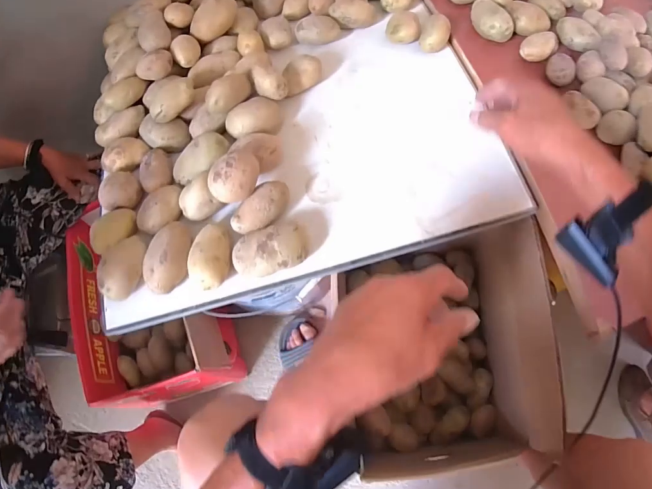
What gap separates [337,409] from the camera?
0.734 feet

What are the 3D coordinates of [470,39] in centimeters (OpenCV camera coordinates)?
(21.8, -32.9, 53.8)

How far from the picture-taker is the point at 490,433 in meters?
0.635

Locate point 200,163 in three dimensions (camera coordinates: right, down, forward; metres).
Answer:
(-0.163, -0.101, 0.483)

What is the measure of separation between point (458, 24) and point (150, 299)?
2.027 feet

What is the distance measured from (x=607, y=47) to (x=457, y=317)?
19.93 inches

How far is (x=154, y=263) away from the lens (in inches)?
17.33

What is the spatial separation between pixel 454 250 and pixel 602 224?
49.4 cm

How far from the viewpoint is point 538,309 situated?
45.7cm

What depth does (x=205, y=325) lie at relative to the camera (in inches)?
27.50

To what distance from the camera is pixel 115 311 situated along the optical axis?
470 millimetres

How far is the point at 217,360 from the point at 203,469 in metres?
0.428

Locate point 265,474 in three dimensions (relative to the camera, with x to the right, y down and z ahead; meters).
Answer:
(-0.046, 0.149, 0.227)

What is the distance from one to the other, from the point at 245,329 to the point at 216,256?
1.377 feet

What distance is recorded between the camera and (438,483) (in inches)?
27.39

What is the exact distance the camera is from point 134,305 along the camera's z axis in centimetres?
46.4

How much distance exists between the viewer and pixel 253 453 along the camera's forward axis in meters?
0.232

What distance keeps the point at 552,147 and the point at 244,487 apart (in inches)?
13.60
